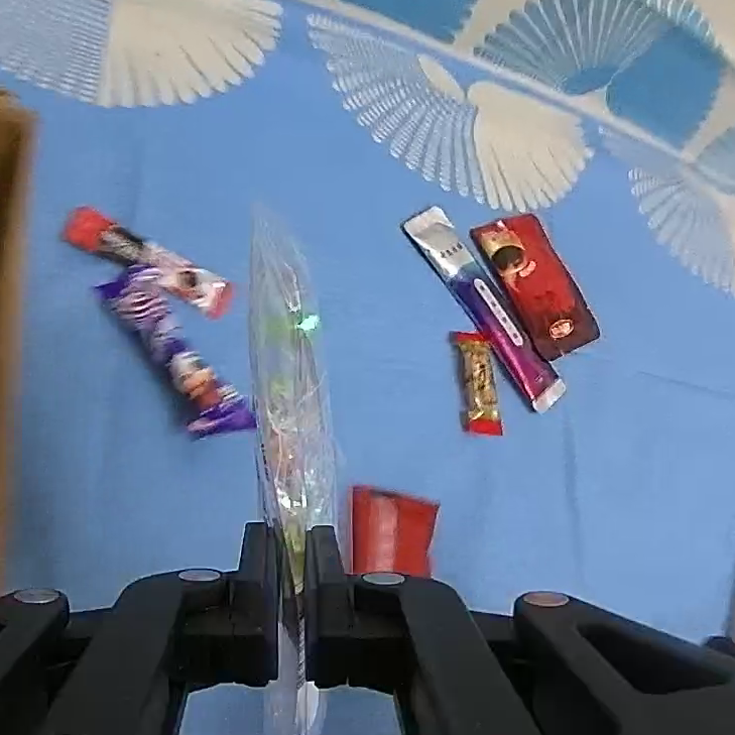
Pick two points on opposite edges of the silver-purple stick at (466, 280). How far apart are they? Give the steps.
Actual size: about 16.0 cm
Edges: (417, 212), (554, 404)
Apparent size = sqrt((554 - 417)^2 + (404 - 212)^2) = 236 px
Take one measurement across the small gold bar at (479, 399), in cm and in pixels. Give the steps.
Actual size: about 6.8 cm
Edges: (470, 333), (484, 436)
Apparent size = sqrt((484 - 470)^2 + (436 - 333)^2) = 104 px
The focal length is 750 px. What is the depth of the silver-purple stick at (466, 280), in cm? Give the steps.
Distance from the camera = focal length * actual size / apparent size = 750 * 16.0 / 236 = 50.8 cm
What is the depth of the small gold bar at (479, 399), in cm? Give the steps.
Distance from the camera = focal length * actual size / apparent size = 750 * 6.8 / 104 = 49.0 cm
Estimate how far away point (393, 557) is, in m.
0.402
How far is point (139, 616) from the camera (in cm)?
9.0
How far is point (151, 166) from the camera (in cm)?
44.6
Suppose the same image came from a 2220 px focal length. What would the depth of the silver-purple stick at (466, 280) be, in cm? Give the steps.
Distance from the camera = focal length * actual size / apparent size = 2220 * 16.0 / 236 = 150.5 cm
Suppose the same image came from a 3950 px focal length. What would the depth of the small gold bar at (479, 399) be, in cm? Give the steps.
Distance from the camera = focal length * actual size / apparent size = 3950 * 6.8 / 104 = 258.3 cm
